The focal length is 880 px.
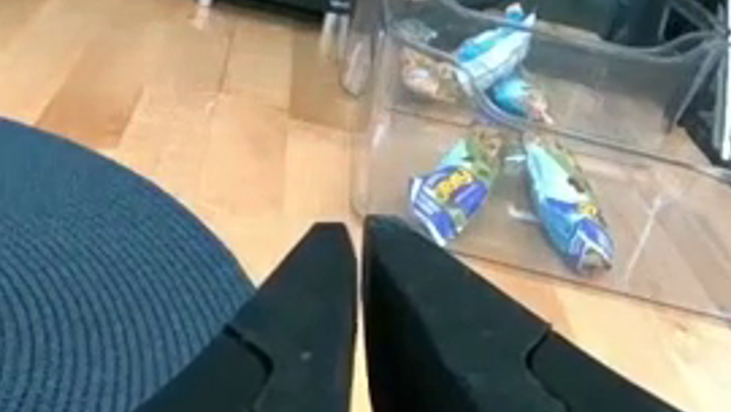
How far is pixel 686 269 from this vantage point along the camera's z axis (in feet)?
1.59

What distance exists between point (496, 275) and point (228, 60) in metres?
0.26

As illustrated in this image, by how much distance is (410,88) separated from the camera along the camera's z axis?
0.44 meters

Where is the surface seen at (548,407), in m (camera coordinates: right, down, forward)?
(0.012, 0.014, 0.065)

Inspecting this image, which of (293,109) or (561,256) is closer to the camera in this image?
(561,256)

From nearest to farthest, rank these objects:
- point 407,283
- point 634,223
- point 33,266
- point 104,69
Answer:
point 407,283 → point 33,266 → point 634,223 → point 104,69

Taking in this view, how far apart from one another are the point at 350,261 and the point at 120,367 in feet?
0.84

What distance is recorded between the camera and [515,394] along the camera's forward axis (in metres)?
0.07

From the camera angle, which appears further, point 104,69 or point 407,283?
point 104,69

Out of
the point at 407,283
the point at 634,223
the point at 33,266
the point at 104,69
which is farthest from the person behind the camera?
the point at 104,69

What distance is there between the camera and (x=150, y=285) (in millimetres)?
370

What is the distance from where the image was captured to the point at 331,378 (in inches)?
2.66

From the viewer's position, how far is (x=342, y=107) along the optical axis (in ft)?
1.97

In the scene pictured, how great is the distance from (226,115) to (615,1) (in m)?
0.34

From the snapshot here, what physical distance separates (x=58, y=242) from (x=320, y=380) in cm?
33.5

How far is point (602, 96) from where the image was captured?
63.4cm

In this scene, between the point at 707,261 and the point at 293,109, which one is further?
the point at 293,109

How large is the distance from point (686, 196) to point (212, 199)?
0.23 metres

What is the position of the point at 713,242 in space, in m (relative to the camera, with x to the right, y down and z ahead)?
(0.172, 0.017, 0.472)

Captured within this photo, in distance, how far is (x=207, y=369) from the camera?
0.07 meters

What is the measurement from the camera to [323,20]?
29.39 inches

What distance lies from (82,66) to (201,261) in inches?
8.41

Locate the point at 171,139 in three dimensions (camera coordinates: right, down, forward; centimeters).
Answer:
(-11.1, -3.8, 49.2)
